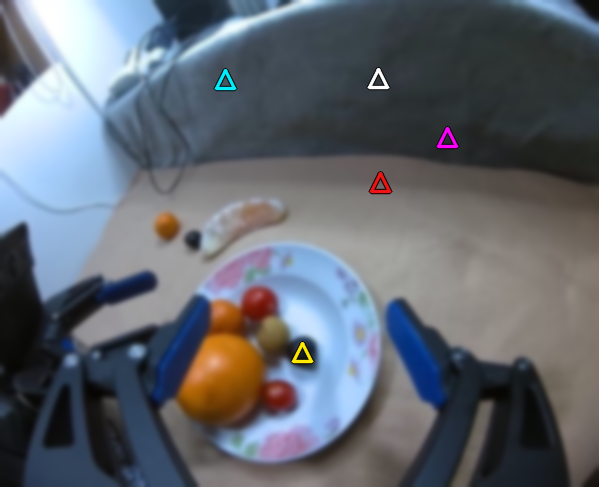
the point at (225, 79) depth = 0.246 metres
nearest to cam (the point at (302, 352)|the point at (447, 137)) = The point at (302, 352)
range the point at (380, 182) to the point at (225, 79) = 0.215 metres
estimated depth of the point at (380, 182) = 0.255 metres
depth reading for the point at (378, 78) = 0.190 metres
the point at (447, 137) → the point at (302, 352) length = 0.240 metres
